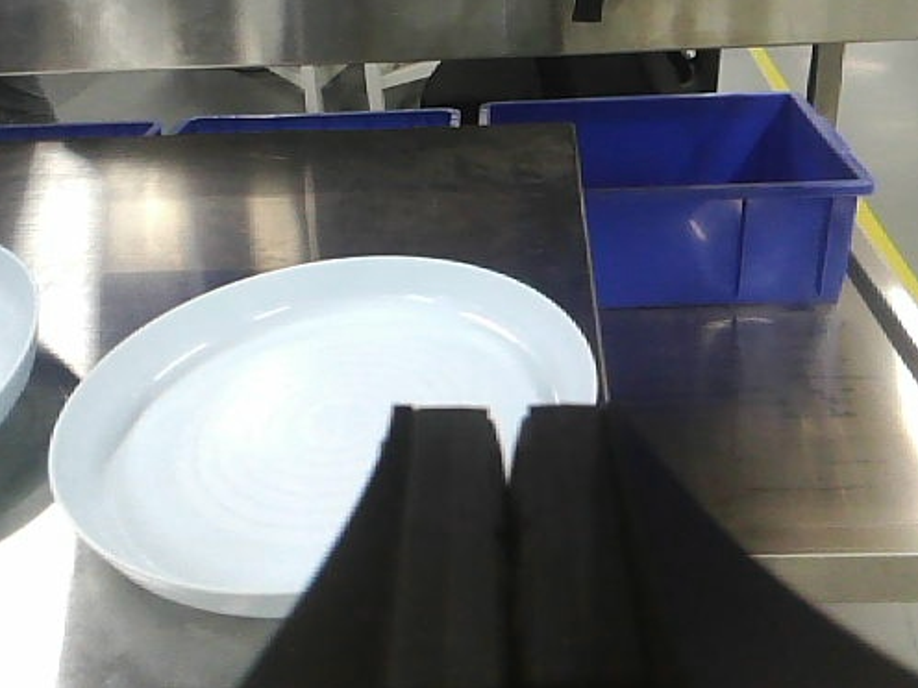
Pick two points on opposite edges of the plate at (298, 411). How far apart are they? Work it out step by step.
Actual size ≈ 17.6 cm
Opposite edges: (96, 551), (500, 273)
Size in pixels = √((500 - 96)² + (551 - 273)²) = 490 px
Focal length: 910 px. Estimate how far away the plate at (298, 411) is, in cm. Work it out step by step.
Distance = focal length × actual size / size in pixels = 910 × 17.6 / 490 = 32.7 cm
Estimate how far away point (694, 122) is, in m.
1.155
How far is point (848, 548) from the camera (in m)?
0.787
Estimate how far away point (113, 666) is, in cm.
26.1
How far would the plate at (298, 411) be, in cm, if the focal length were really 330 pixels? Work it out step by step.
Distance = focal length × actual size / size in pixels = 330 × 17.6 / 490 = 11.9 cm
